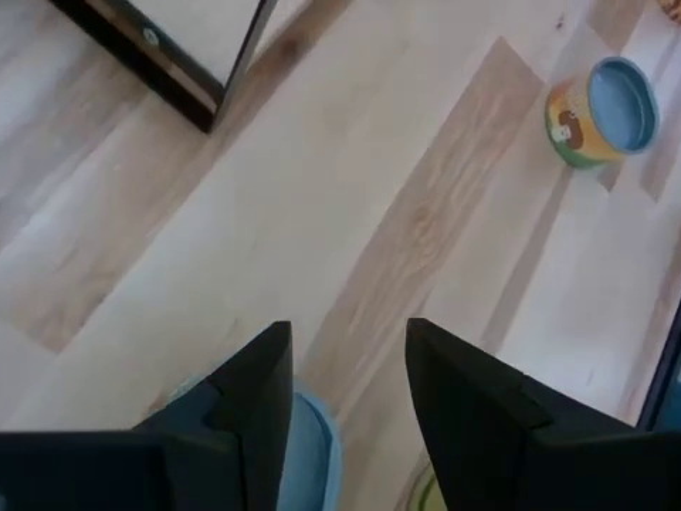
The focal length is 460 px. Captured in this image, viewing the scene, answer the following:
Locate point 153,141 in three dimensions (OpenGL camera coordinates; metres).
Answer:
(-0.087, 0.053, -0.208)

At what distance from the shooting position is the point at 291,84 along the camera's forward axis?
24.1 centimetres

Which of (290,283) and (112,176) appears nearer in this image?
(112,176)

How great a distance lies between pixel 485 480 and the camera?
0.071m

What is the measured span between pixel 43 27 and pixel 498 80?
0.853 feet

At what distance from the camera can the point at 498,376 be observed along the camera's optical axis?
77mm

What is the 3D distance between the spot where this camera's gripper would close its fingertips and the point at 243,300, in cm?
11.8

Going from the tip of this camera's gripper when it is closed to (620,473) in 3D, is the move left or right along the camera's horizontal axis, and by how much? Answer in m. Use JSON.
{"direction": "right", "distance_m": 0.025}

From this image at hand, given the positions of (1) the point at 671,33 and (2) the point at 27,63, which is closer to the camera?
(2) the point at 27,63

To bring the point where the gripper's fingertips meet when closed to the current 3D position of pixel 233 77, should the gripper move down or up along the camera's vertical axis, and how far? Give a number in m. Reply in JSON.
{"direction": "up", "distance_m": 0.088}

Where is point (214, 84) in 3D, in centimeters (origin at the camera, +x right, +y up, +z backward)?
(-5.0, 6.8, -17.9)

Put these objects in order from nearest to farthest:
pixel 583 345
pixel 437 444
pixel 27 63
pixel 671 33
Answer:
pixel 437 444
pixel 27 63
pixel 583 345
pixel 671 33

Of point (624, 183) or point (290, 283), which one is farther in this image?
point (624, 183)

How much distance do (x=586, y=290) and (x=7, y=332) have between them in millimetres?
331

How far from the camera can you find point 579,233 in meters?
0.322

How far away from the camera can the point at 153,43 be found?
0.570ft

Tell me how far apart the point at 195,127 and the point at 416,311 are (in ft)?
0.496

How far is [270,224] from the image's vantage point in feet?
0.747

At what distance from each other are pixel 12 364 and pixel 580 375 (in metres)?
0.318

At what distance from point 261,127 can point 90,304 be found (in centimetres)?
11.7

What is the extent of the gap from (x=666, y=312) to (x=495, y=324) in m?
0.160

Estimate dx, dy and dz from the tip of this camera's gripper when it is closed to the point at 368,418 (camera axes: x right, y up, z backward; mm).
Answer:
(12, -64, -129)

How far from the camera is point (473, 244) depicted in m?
0.281

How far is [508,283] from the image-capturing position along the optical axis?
0.950 feet

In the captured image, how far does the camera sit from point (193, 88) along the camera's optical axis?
0.184 metres

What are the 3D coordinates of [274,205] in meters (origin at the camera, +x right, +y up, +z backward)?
(-0.034, 0.025, -0.230)

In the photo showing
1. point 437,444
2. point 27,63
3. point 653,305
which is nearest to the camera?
point 437,444
